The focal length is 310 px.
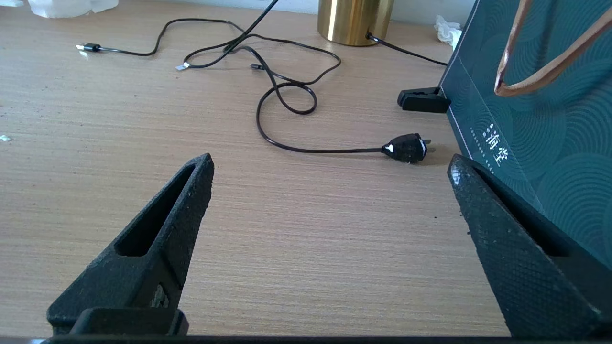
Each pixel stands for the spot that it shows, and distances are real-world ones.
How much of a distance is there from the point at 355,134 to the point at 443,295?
7.36 inches

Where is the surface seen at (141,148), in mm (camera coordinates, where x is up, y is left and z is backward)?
(25, 172, -318)

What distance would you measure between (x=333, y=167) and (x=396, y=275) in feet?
0.399

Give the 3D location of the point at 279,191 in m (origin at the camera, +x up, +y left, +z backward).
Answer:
(-0.018, 0.026, -0.291)

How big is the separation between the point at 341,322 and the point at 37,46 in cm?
54.2

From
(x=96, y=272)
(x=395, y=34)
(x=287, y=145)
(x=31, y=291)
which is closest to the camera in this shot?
(x=96, y=272)

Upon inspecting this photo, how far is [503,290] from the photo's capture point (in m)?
0.086

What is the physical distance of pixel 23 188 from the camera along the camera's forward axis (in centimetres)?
27.7

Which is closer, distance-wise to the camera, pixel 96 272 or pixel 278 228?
pixel 96 272

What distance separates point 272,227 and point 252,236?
0.019m

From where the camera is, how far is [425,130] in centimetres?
36.5

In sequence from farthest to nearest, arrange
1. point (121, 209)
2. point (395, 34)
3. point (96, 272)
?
point (395, 34) > point (121, 209) > point (96, 272)

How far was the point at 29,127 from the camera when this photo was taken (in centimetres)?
32.9

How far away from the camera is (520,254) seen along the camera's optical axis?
0.260ft

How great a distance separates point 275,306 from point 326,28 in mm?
426

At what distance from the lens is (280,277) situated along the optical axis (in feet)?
0.779

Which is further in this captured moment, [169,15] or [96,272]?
[169,15]

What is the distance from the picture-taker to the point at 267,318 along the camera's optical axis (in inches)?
8.55

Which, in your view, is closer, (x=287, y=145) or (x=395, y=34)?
(x=287, y=145)

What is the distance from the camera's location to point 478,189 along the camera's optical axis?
0.326ft

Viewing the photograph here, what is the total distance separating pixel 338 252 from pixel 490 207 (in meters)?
0.173

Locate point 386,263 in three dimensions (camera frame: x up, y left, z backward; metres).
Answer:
(-0.074, -0.064, -0.250)

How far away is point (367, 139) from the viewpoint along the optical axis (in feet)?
1.142
